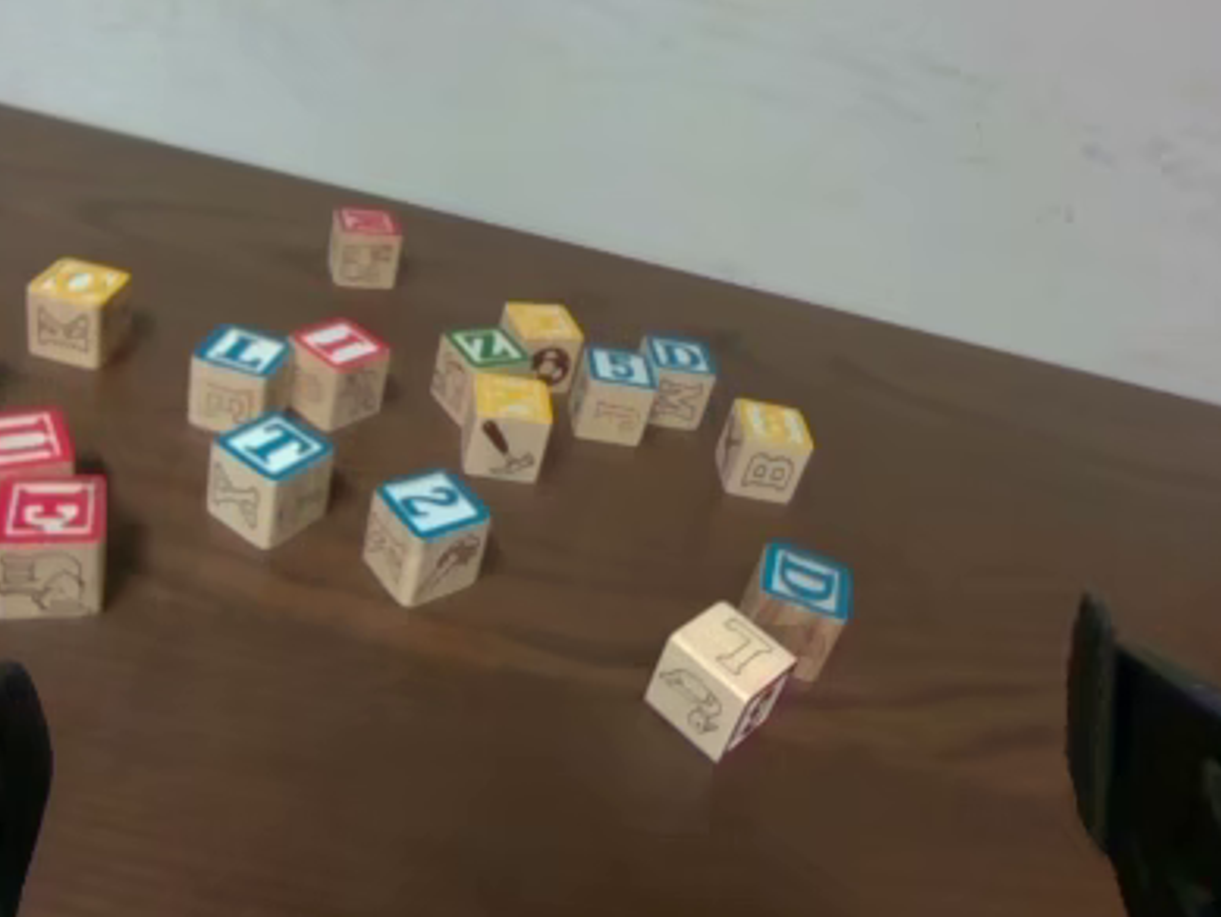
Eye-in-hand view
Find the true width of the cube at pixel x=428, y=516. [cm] 4.0 cm.
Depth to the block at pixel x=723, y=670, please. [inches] 12.1 in.
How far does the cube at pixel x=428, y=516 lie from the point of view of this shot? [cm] 33.3 cm.
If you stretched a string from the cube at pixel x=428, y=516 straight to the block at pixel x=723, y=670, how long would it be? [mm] 105 mm.
